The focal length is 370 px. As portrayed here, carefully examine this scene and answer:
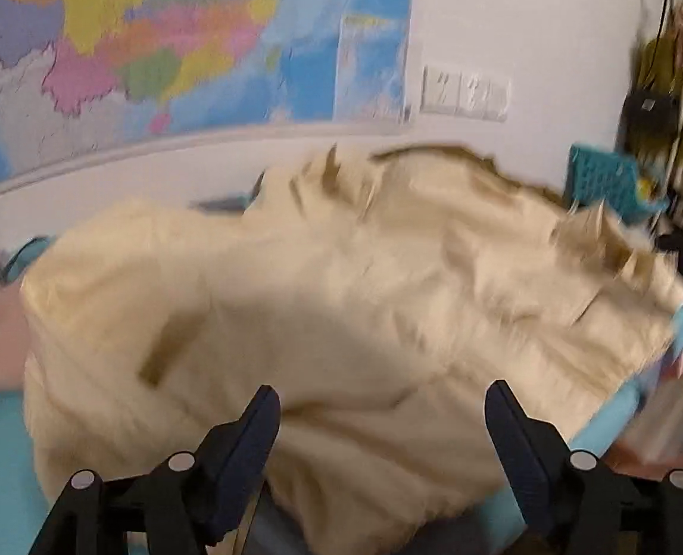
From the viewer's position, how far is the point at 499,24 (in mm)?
550

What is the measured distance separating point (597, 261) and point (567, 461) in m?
0.444

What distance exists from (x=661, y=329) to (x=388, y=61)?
558 millimetres

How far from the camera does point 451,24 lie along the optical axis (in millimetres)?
526

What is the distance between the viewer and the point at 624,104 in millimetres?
815

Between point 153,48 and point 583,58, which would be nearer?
point 153,48

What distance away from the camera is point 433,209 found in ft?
1.682

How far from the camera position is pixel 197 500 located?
0.211 ft

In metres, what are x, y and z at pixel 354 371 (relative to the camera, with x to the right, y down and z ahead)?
(0.009, 0.068, 0.260)

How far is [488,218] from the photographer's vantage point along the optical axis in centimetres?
48.9

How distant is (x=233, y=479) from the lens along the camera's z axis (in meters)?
0.075

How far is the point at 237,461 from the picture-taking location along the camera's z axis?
7.8cm

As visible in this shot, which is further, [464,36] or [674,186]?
[674,186]

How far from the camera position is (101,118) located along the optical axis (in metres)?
0.418

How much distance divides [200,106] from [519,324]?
19.96 inches

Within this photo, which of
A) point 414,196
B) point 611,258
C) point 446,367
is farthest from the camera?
point 414,196

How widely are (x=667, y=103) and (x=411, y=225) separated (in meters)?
0.990

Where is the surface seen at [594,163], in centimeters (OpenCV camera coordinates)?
(67.2, -32.0, 78.2)

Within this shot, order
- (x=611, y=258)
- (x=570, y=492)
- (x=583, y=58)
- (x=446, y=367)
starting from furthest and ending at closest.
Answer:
(x=583, y=58) → (x=611, y=258) → (x=446, y=367) → (x=570, y=492)

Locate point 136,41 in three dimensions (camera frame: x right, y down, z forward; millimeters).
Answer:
(-300, -332, 377)

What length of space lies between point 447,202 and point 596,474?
495 millimetres

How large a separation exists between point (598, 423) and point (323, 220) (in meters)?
0.439

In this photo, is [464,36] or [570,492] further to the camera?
[464,36]
